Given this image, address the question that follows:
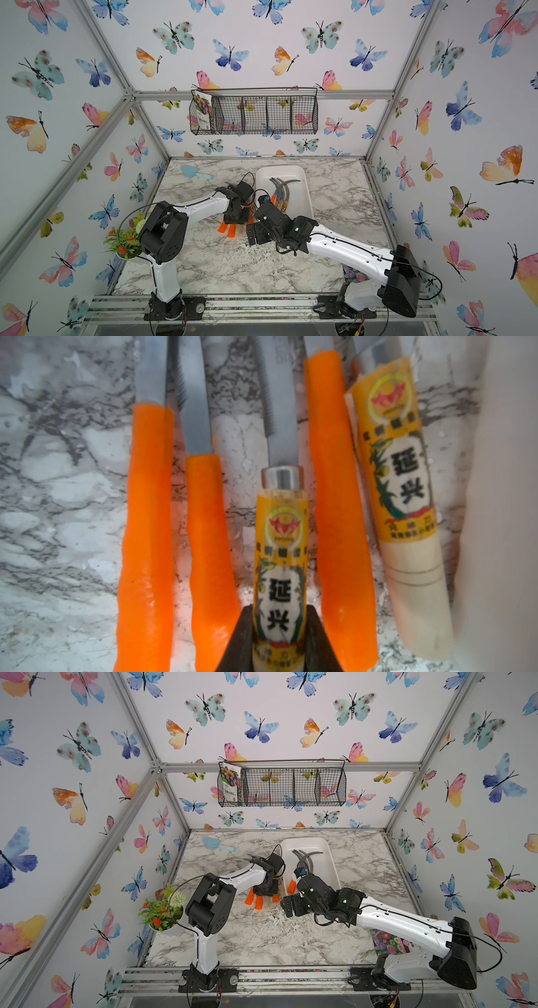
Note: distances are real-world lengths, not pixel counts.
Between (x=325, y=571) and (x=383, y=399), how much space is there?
2.63 inches

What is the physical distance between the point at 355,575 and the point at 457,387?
0.296ft

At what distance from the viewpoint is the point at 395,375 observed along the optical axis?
0.064 meters

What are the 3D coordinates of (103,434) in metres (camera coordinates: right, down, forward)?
(-0.079, -0.031, 0.092)

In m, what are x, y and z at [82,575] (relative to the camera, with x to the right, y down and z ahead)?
(-0.109, 0.040, 0.111)

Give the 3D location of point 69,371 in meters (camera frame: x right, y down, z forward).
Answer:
(-0.089, -0.055, 0.086)

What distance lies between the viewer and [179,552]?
10.6 centimetres

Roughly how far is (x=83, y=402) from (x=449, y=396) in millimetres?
167

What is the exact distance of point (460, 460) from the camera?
0.297 ft

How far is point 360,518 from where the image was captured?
8.1 centimetres

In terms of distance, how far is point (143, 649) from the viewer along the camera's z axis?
0.283 ft

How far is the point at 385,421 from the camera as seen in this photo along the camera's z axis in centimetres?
6.7

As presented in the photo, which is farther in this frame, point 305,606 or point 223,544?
point 223,544

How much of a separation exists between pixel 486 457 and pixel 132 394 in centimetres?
16.9

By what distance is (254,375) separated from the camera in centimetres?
8.4

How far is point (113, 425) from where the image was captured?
0.091 m

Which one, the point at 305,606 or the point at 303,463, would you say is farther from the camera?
the point at 303,463

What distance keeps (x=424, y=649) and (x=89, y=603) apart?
0.185 metres

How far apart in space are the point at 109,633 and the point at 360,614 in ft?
0.498

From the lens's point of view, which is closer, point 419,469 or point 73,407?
point 419,469

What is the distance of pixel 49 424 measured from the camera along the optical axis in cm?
9.2
